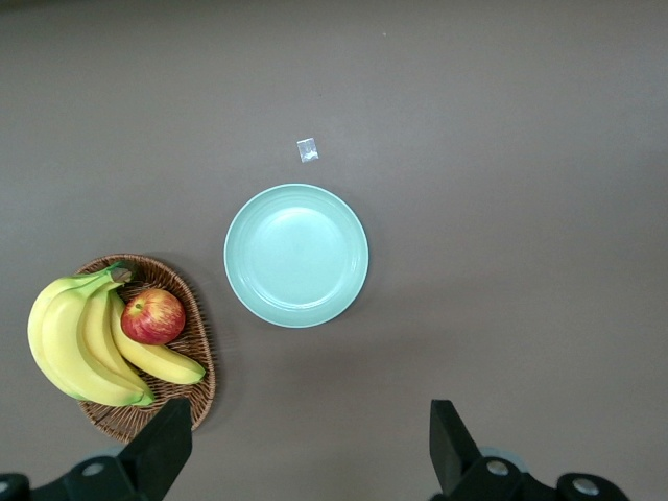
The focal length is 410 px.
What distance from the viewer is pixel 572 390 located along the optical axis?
59.0cm

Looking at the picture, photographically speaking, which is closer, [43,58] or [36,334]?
[36,334]

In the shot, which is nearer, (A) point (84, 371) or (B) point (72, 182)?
(A) point (84, 371)

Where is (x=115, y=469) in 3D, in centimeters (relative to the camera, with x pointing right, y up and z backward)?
(-5.7, -5.5, -10.4)

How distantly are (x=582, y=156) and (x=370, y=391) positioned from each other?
0.449 m

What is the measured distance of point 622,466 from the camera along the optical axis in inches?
23.53

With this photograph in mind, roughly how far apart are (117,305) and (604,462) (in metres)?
0.738

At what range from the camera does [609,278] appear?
22.53 inches

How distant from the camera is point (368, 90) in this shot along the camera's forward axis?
1.810 ft

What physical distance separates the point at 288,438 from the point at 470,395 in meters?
0.278

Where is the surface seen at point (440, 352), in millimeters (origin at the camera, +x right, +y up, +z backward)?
(151, -141, -588)

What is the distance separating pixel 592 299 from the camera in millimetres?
576

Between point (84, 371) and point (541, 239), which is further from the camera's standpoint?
point (541, 239)

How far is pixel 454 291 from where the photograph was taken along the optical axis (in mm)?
579

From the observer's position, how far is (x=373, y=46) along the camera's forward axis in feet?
1.791

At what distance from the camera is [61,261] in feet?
1.917

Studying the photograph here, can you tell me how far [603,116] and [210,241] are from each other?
0.573 metres

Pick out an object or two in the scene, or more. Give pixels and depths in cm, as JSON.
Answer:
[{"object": "tiny pale scrap", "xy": [307, 150], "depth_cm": 56.2}]
